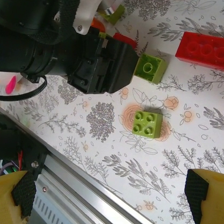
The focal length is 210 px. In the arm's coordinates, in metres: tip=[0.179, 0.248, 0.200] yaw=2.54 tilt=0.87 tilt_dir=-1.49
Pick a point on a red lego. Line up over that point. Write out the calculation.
Red lego: at (210, 51)
Going straight down, the gripper lands at: (206, 155)
Gap right in the picture ≈ 0.020 m
Gap up in the picture ≈ 0.113 m
Picture right, in the arm's axes = (cos(yaw), sin(yaw)) = (cos(2.54), sin(2.54)) = (-0.824, 0.566)
Picture up, in the arm's axes = (-sin(yaw), cos(yaw)) = (-0.566, -0.824)
Move = gap right · picture right + gap up · picture up = 0.020 · (-0.824, 0.566) + 0.113 · (-0.566, -0.824) = (-0.080, -0.082) m
New position = tip + move = (0.179, 0.248) + (-0.080, -0.082) = (0.099, 0.166) m
Length of the move = √((-0.080)² + (-0.082)²) = 0.115 m
Lined up before the move (within 0.02 m)? 0.115 ≥ 0.02, so no
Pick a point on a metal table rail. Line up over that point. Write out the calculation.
Metal table rail: at (90, 185)
Going straight down, the gripper lands at: (206, 155)
Gap right in the picture ≈ -0.178 m
Gap up in the picture ≈ -0.050 m
Picture right, in the arm's axes = (cos(yaw), sin(yaw)) = (cos(2.54), sin(2.54)) = (-0.824, 0.566)
Picture up, in the arm's axes = (-sin(yaw), cos(yaw)) = (-0.566, -0.824)
Move = gap right · picture right + gap up · picture up = -0.178 · (-0.824, 0.566) + (-0.050) · (-0.566, -0.824) = (0.175, -0.060) m
New position = tip + move = (0.179, 0.248) + (0.175, -0.060) = (0.354, 0.188) m
Length of the move = √(0.175² + (-0.060)²) = 0.185 m
Lined up before the move (within 0.02 m)? 0.185 ≥ 0.02, so no
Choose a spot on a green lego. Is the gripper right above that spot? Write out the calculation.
Green lego: at (147, 123)
Going straight down, the gripper lands at: (206, 155)
Gap right in the picture ≈ -0.062 m
Gap up in the picture ≈ 0.040 m
Picture right, in the arm's axes = (cos(yaw), sin(yaw)) = (cos(2.54), sin(2.54)) = (-0.824, 0.566)
Picture up, in the arm's axes = (-sin(yaw), cos(yaw)) = (-0.566, -0.824)
Move = gap right · picture right + gap up · picture up = -0.062 · (-0.824, 0.566) + 0.040 · (-0.566, -0.824) = (0.028, -0.068) m
New position = tip + move = (0.179, 0.248) + (0.028, -0.068) = (0.207, 0.180) m
Length of the move = √(0.028² + (-0.068)²) = 0.074 m
Lined up (within 0.02 m)? 0.074 ≥ 0.02, so no
